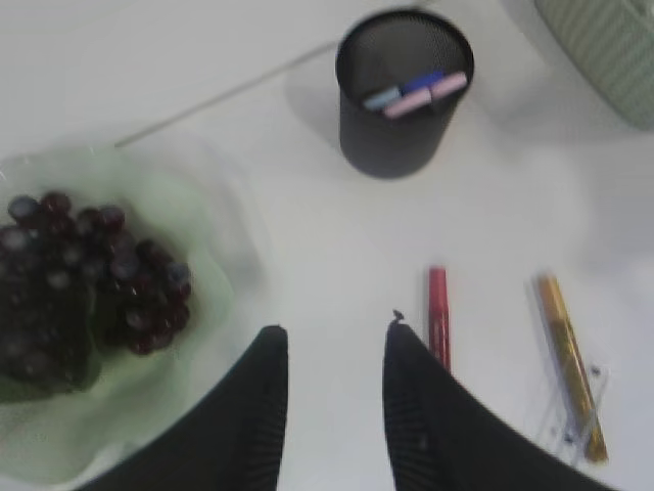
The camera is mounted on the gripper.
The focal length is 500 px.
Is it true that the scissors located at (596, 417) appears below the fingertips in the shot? Yes.
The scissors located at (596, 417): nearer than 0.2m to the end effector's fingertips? No.
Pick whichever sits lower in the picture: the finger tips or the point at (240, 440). The point at (240, 440).
